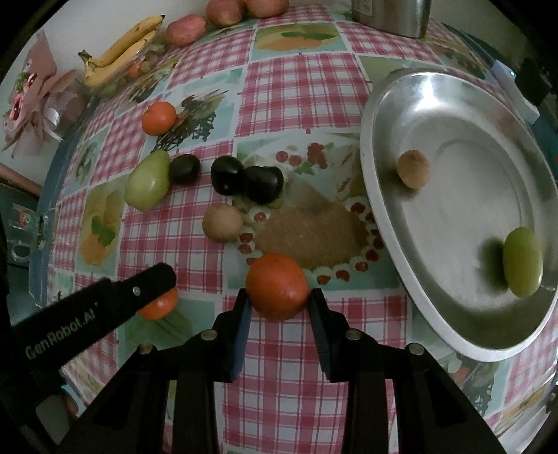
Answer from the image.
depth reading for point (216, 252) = 14.7 centimetres.
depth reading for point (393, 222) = 10.3 centimetres.
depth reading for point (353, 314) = 12.0 centimetres.
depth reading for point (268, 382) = 11.9 centimetres.
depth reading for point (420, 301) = 8.4 centimetres.
